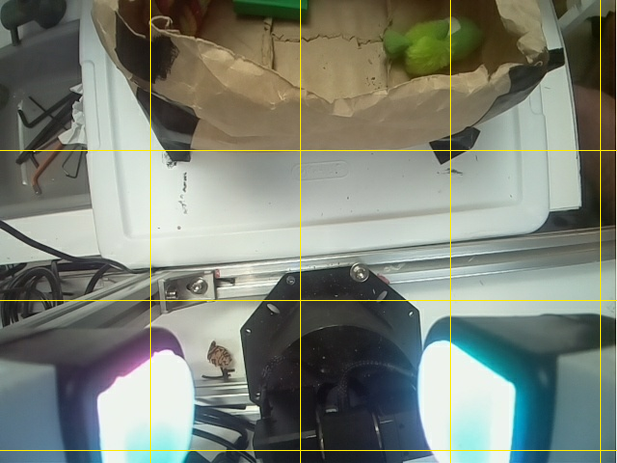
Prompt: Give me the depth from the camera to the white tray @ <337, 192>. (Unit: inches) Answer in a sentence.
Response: The white tray @ <337, 192> sits about 11.2 inches away.

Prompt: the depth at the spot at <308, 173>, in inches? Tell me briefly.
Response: 11.3 inches from the camera.

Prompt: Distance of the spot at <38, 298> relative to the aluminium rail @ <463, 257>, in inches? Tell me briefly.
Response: Close to 15.9 inches.

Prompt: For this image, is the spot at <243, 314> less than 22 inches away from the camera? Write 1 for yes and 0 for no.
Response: 1

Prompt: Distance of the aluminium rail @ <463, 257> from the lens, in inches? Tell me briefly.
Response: About 11.1 inches.

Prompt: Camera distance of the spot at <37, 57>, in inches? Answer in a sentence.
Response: I'd estimate 11.7 inches.

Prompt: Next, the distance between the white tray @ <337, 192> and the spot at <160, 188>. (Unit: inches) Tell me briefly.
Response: approx 6.4 inches

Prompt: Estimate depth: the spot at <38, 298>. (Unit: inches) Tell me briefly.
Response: Estimated at 11.5 inches.

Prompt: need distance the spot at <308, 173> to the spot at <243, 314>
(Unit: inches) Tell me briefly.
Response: approx 5.7 inches

